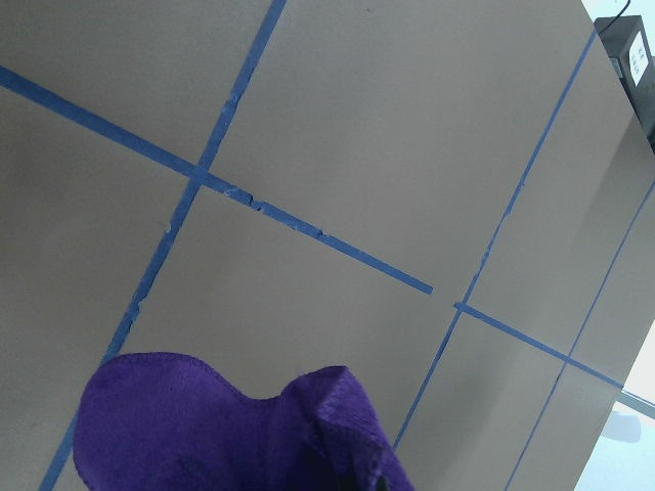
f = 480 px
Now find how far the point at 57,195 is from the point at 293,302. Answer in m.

0.21 m

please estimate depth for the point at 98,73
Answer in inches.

11 in

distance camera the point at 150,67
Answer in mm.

309 mm

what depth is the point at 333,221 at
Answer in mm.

442 mm

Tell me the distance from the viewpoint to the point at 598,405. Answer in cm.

109 cm

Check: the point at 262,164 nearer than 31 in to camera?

yes

